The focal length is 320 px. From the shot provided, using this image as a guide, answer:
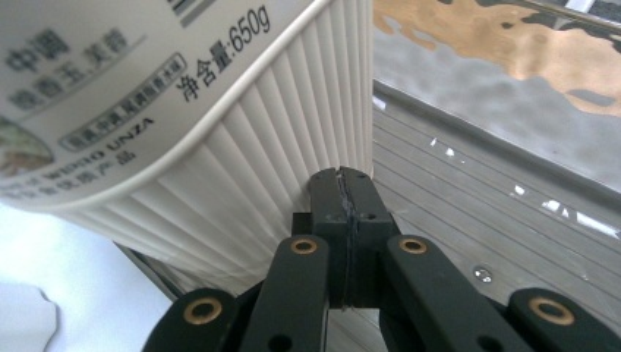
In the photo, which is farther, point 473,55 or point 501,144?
point 501,144

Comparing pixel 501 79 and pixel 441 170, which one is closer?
pixel 501 79

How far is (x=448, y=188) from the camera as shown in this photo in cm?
16.6

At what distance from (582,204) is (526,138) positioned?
0.040 m

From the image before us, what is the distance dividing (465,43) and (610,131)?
0.071 m

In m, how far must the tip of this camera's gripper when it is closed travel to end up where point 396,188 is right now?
0.068

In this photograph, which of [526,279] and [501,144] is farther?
[501,144]

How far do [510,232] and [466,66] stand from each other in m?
0.083

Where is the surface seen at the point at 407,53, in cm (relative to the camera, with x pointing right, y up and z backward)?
(5.3, 6.6, -17.3)

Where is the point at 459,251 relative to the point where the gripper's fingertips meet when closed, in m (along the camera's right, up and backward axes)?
(0.063, -0.030, -0.039)

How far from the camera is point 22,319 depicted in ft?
0.474

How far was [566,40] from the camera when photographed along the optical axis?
0.388 ft

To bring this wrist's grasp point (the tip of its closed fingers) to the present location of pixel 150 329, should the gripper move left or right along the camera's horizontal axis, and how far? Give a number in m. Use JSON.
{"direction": "left", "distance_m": 0.087}

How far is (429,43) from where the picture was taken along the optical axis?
0.517 ft

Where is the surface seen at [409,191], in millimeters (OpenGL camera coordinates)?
(52, -8, -168)

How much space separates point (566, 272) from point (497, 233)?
0.031 m

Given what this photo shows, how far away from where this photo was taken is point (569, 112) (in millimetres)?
139

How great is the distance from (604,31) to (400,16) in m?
0.080

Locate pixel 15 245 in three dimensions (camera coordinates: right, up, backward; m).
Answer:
(-0.171, -0.041, -0.184)

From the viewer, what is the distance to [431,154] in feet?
0.578

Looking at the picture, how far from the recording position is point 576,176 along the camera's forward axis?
15.9 cm

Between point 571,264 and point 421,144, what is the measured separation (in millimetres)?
88

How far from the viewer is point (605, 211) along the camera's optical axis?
5.94 inches

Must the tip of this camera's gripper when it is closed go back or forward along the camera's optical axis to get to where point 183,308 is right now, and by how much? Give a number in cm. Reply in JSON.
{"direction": "back", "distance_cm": 5.6}

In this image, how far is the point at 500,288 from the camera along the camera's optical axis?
0.468 ft
